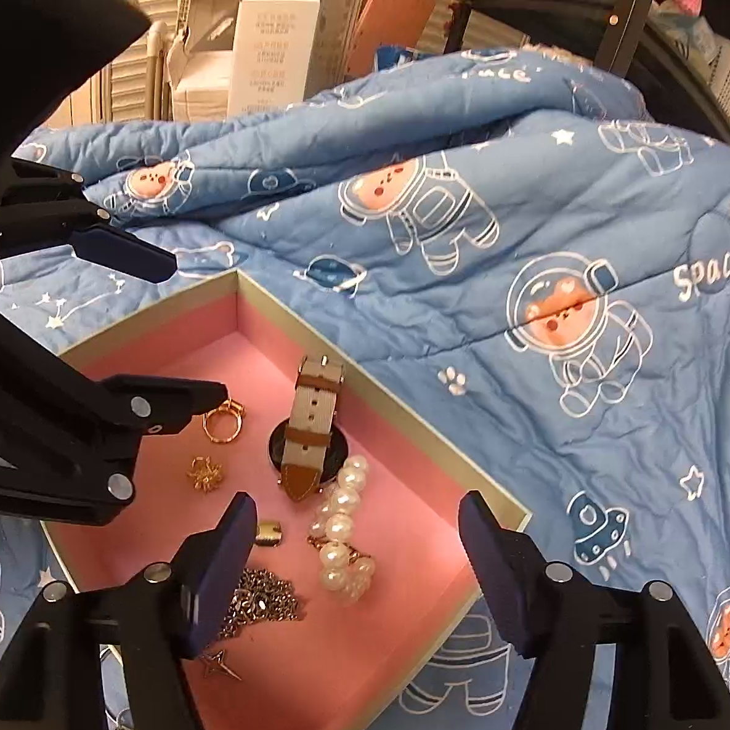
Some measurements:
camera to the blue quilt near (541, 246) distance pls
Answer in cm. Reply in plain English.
The estimated depth of the blue quilt near (541, 246) from the camera is 20.1 centimeters.
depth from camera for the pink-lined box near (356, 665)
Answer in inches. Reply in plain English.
The pink-lined box near (356, 665) is at a depth of 5.2 inches.
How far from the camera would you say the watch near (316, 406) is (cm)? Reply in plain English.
The watch near (316, 406) has a depth from the camera of 14.6 centimeters.
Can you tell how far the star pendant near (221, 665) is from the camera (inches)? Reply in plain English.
The range from the camera to the star pendant near (221, 665) is 4.8 inches.
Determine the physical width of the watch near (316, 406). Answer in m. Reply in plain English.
In reality, the watch near (316, 406) is 0.017 meters wide.
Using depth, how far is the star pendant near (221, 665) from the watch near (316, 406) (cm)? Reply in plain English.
The distance separating the star pendant near (221, 665) and the watch near (316, 406) is roughly 11.7 centimeters.
